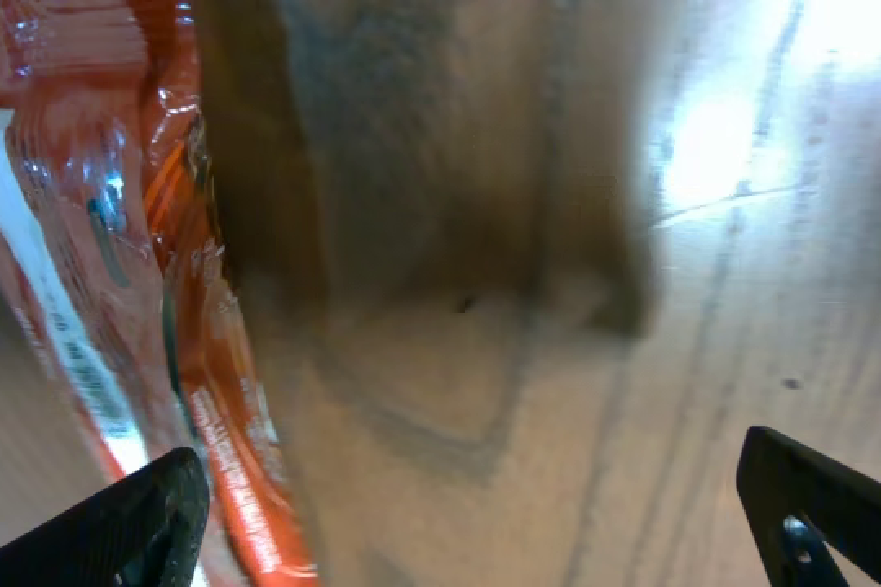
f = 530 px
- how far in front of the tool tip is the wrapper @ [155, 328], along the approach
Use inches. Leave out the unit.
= 0.6
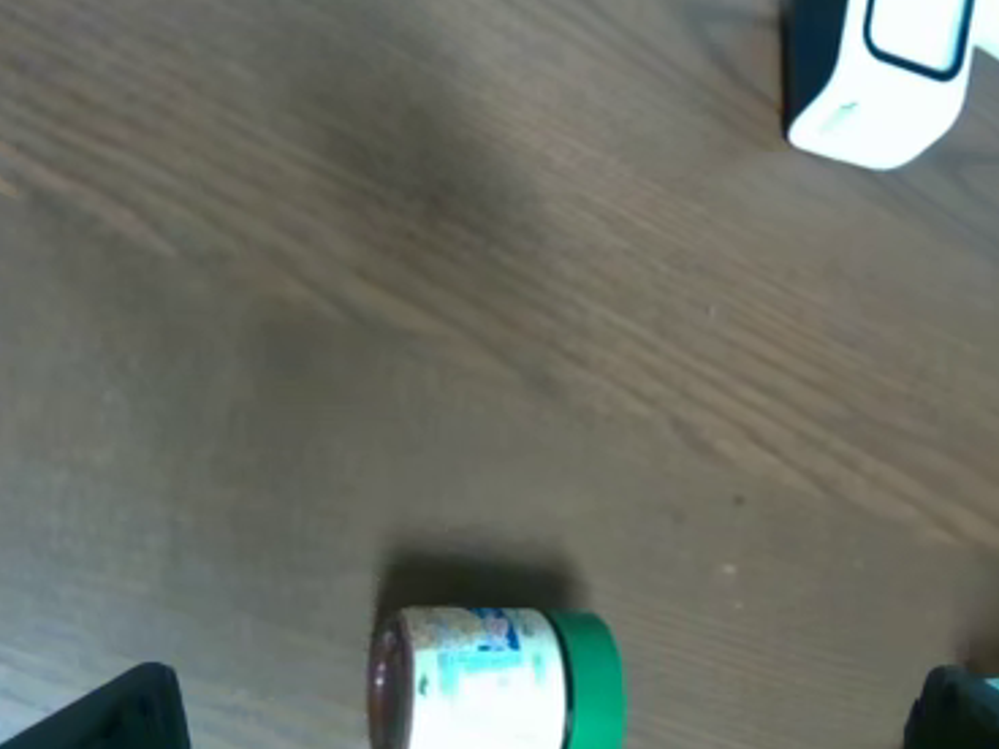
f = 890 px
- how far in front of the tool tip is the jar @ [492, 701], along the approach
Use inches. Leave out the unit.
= 6.4
